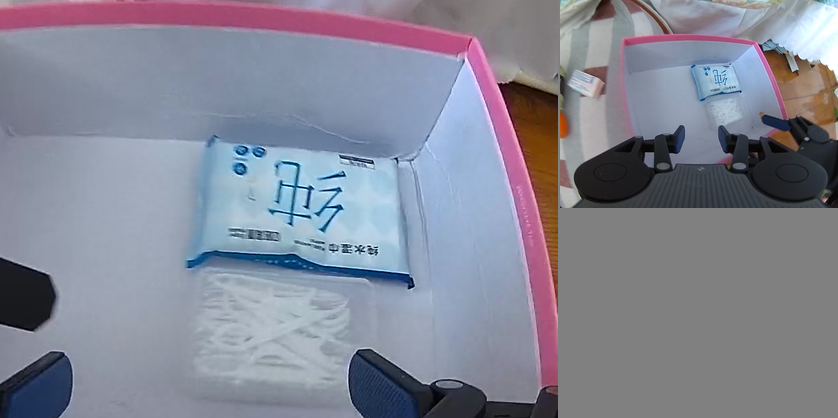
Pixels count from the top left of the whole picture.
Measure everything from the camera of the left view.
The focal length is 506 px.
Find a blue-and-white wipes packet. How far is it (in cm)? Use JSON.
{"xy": [304, 213], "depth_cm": 27.0}
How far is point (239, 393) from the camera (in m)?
0.243
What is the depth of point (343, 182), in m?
0.275
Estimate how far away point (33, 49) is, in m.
0.254
